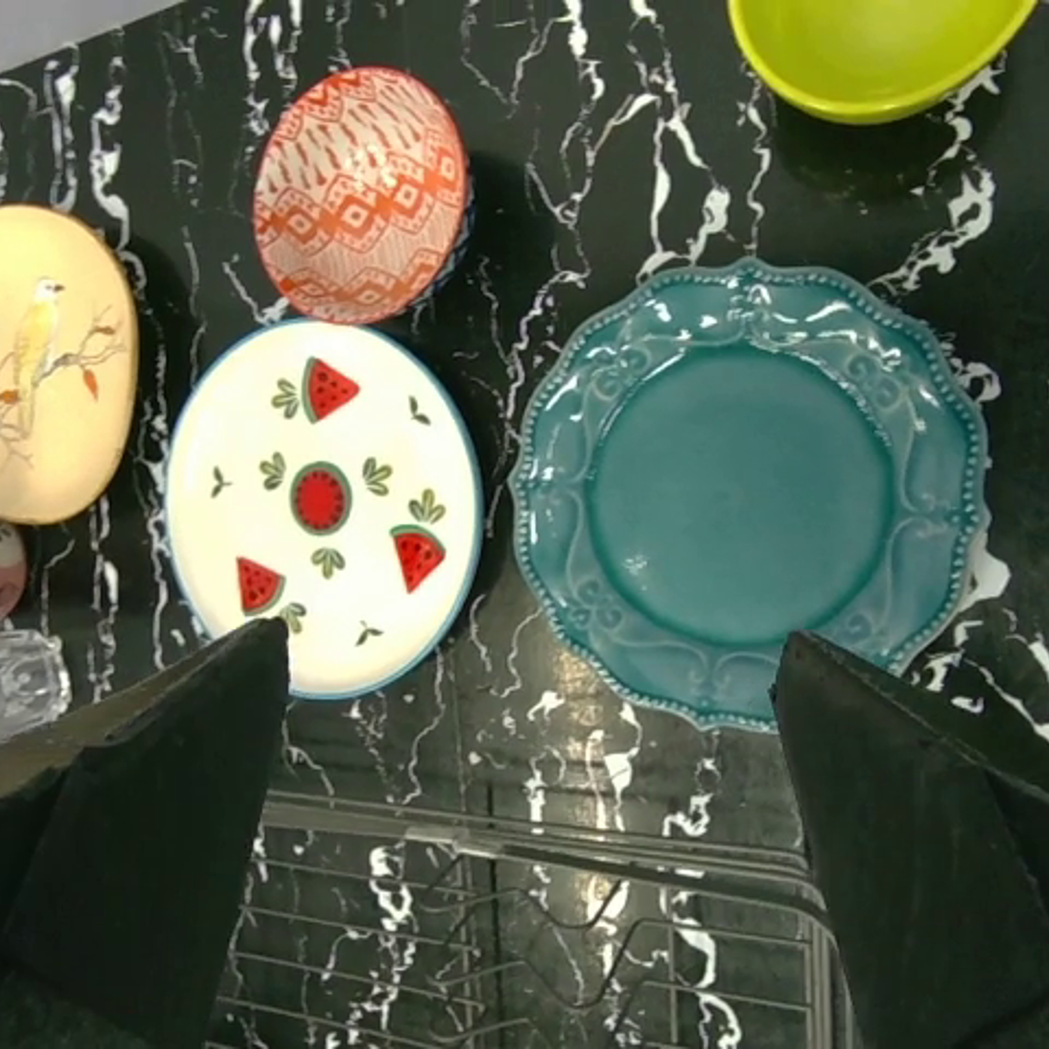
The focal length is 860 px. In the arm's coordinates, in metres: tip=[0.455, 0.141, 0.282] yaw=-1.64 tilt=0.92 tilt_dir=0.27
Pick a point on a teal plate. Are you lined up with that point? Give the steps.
Teal plate: at (750, 468)
Spot straight below the gripper: (757, 563)
Error right in the picture ≈ -0.003 m
Error up in the picture ≈ 0.043 m
Picture right, in the arm's axes = (cos(yaw), sin(yaw)) = (cos(-1.64), sin(-1.64)) = (-0.069, -0.998)
Picture up, in the arm's axes = (-sin(yaw), cos(yaw)) = (0.998, -0.069)
Move = error right × picture right + error up × picture up = -0.003 × (-0.069, -0.998) + 0.043 × (0.998, -0.069) = (0.043, 0.000) m
Target = tip + move = (0.455, 0.141) + (0.043, 0.000) = (0.498, 0.141) m
Length of the move = √(0.043² + 0.000²) = 0.043 m
Lined up (within 0.02 m)? 0.043 ≥ 0.02, so no
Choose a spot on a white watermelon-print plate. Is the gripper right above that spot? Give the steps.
White watermelon-print plate: at (322, 486)
Spot straight below the gripper: (757, 563)
Error right in the picture ≈ -0.234 m
Error up in the picture ≈ 0.039 m
Picture right, in the arm's axes = (cos(yaw), sin(yaw)) = (cos(-1.64), sin(-1.64)) = (-0.069, -0.998)
Picture up, in the arm's axes = (-sin(yaw), cos(yaw)) = (0.998, -0.069)
Move = error right × picture right + error up × picture up = -0.234 × (-0.069, -0.998) + 0.039 × (0.998, -0.069) = (0.055, 0.231) m
Target = tip + move = (0.455, 0.141) + (0.055, 0.231) = (0.510, 0.372) m
Length of the move = √(0.055² + 0.231²) = 0.237 m
Lined up (within 0.02 m)? 0.237 ≥ 0.02, so no
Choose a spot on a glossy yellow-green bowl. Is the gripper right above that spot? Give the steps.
Glossy yellow-green bowl: at (846, 60)
Spot straight below the gripper: (757, 563)
Error right in the picture ≈ 0.039 m
Error up in the picture ≈ 0.214 m
Picture right, in the arm's axes = (cos(yaw), sin(yaw)) = (cos(-1.64), sin(-1.64)) = (-0.069, -0.998)
Picture up, in the arm's axes = (-sin(yaw), cos(yaw)) = (0.998, -0.069)
Move = error right × picture right + error up × picture up = 0.039 × (-0.069, -0.998) + 0.214 × (0.998, -0.069) = (0.211, -0.054) m
Target = tip + move = (0.455, 0.141) + (0.211, -0.054) = (0.666, 0.087) m
Length of the move = √(0.211² + (-0.054)²) = 0.218 m
Lined up (within 0.02 m)? 0.218 ≥ 0.02, so no
